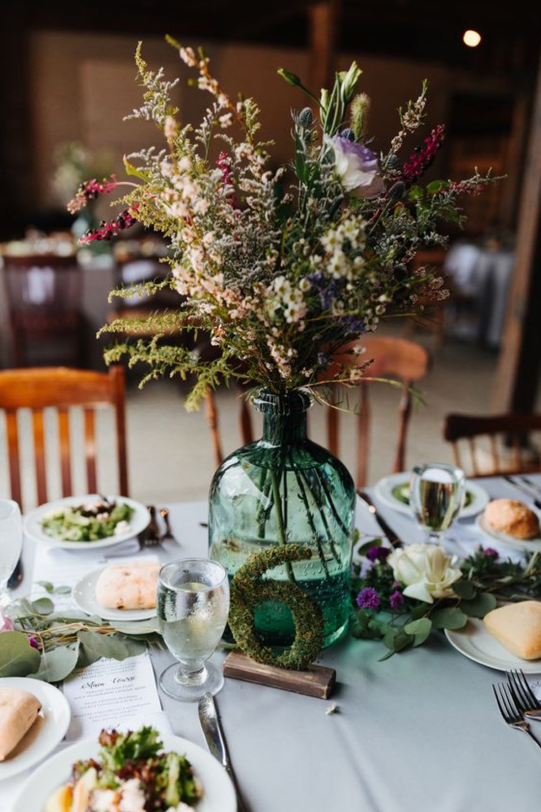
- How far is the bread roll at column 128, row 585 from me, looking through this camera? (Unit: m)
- 1.349 m.
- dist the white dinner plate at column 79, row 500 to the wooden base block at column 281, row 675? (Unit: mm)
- Looks like 552 mm.
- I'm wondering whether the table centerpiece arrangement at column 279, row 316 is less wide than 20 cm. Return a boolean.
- False
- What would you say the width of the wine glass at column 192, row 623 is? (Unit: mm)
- That'd be about 72 mm.
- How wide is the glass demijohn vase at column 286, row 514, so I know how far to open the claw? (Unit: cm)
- That'd be about 17.5 cm.
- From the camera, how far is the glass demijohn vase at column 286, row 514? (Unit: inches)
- Approximately 49.4 in.
